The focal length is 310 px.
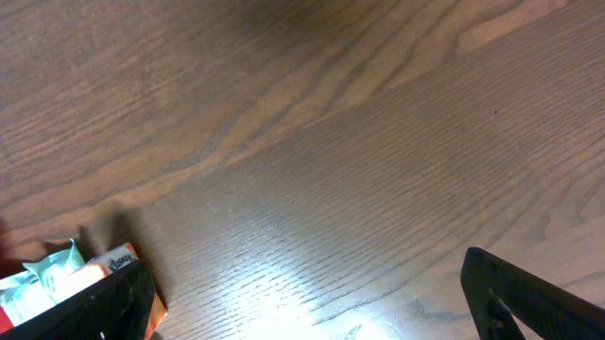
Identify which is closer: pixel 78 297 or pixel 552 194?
pixel 78 297

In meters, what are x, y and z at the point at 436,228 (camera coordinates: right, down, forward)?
(0.120, 0.052, 0.269)

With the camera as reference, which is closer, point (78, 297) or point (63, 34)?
point (78, 297)

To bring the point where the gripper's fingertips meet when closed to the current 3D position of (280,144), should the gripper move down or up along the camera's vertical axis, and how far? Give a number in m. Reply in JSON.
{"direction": "up", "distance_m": 0.056}

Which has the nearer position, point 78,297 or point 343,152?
point 78,297

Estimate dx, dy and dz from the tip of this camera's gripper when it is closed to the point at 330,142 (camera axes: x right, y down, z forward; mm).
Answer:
(27, -58, 170)

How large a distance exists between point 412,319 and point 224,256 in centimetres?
17.9

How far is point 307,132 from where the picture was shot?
0.264m

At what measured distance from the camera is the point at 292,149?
265 mm

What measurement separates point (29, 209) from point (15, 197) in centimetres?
1.6

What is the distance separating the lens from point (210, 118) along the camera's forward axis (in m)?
0.263

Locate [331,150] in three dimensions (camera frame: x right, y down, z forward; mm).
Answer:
(27, -16, 265)

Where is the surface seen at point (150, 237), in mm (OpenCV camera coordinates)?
(-132, 61, 271)

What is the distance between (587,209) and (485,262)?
274 millimetres

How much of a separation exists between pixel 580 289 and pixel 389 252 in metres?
0.175

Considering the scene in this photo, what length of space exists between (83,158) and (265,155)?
15.9cm

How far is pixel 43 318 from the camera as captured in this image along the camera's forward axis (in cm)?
6.2

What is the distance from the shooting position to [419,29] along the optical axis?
258 mm

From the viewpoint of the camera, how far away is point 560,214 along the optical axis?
0.879 feet

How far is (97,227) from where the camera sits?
0.270 m

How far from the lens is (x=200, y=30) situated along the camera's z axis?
10.17 inches

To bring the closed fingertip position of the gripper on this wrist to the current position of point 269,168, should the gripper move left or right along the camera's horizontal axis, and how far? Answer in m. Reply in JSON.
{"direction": "left", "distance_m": 0.026}

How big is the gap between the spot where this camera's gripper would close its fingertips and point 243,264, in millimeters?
191

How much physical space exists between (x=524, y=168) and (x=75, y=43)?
40.2 centimetres

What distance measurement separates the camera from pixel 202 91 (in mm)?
262
